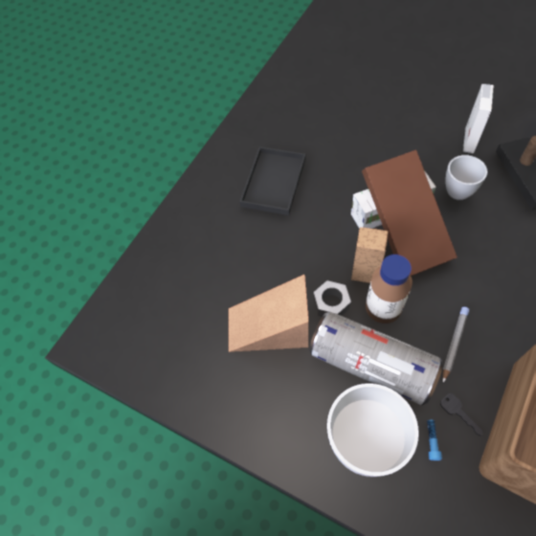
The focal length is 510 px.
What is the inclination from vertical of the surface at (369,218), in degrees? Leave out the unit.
0
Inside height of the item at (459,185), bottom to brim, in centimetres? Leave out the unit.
4.0
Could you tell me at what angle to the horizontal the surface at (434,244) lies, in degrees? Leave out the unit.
28
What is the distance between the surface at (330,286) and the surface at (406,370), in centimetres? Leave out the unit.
13.7
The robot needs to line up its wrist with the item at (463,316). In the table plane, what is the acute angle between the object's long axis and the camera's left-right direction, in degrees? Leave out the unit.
65
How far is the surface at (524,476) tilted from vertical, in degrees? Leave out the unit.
0
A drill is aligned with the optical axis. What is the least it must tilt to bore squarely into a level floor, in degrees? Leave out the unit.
30
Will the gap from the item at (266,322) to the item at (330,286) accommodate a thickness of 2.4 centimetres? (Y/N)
N
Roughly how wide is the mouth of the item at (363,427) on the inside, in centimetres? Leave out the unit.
8.2
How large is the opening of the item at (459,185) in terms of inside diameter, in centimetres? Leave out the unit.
4.4
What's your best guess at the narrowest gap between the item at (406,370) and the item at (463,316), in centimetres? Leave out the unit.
1.0
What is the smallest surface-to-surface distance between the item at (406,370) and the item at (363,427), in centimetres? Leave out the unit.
0.6
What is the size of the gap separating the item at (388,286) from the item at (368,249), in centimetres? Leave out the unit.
1.0
